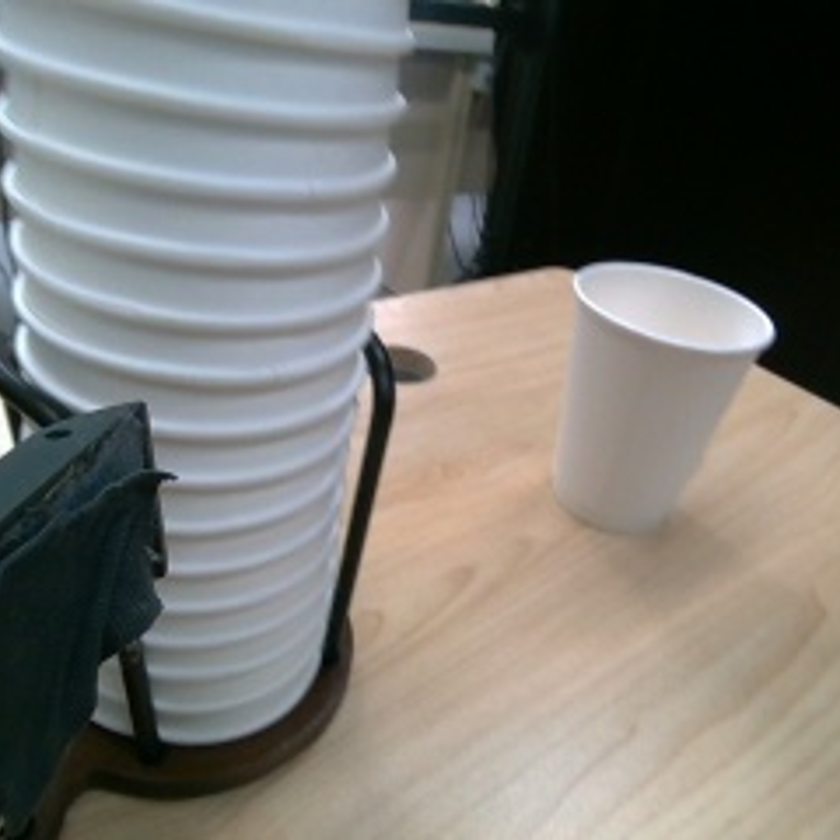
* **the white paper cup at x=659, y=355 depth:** 30.8 cm
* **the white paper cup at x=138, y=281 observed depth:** 15.2 cm
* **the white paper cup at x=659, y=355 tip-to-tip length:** 12.8 cm
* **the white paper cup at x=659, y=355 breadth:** 7.0 cm
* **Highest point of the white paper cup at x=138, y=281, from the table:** 16.5 cm
